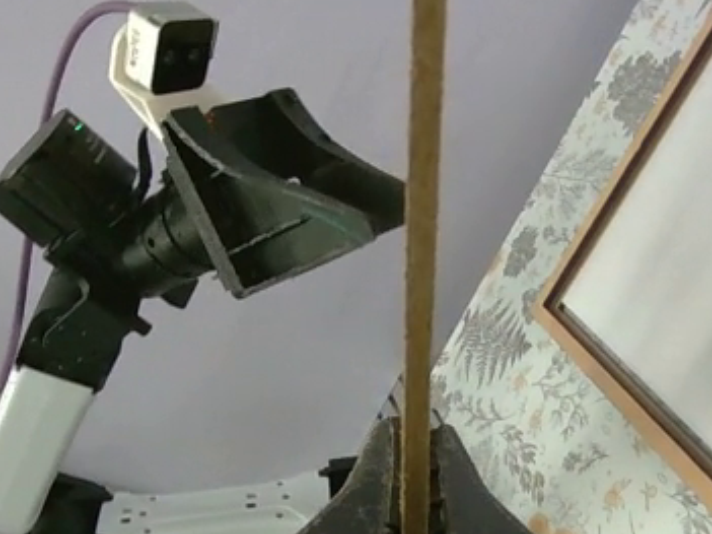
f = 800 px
<question>Report the depth value at point (447, 165).
A. 21.2 inches B. 63.1 inches C. 36.5 inches D. 12.2 inches</question>
<answer>C.</answer>
<question>distance camera point (86, 3)
A. 54.5 inches B. 93.2 inches C. 31.9 inches</question>
<answer>C.</answer>
<question>Is point (463, 279) nearer to the camera than point (35, 195), or the other way round?
A. point (463, 279) B. point (35, 195)</question>
<answer>B.</answer>
